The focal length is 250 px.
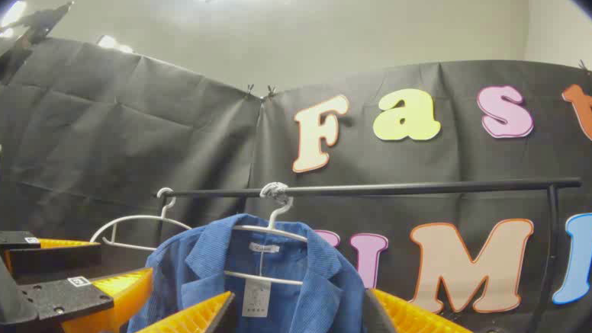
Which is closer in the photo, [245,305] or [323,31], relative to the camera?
[245,305]

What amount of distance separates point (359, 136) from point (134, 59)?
41.42 inches

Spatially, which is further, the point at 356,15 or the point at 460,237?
the point at 356,15

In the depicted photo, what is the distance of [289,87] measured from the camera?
4.507 feet

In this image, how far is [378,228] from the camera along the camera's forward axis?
689 millimetres

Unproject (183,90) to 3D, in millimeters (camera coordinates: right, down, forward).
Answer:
(-505, -406, 978)

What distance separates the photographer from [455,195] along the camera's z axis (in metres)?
0.588

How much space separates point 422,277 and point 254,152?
0.929m

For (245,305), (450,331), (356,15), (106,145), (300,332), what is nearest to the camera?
(450,331)

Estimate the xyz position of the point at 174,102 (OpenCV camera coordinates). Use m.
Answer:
(-0.517, -0.325, 0.924)

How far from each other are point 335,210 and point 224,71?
113.0 centimetres

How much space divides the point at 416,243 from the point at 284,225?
412 mm

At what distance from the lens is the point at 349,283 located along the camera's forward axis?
1.252 ft

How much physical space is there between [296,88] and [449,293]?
1.234m

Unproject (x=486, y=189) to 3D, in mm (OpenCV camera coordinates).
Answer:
(273, 28, 271)

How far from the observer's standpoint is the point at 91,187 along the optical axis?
0.585 metres

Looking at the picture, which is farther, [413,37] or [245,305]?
[413,37]

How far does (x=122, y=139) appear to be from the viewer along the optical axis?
72.0cm

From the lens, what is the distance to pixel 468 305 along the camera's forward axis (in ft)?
1.432

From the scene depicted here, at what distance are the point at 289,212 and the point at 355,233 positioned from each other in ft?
0.941

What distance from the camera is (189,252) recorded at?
340mm

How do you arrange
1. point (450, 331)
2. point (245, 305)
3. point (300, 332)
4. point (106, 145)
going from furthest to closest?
point (106, 145), point (245, 305), point (300, 332), point (450, 331)

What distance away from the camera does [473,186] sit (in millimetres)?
282
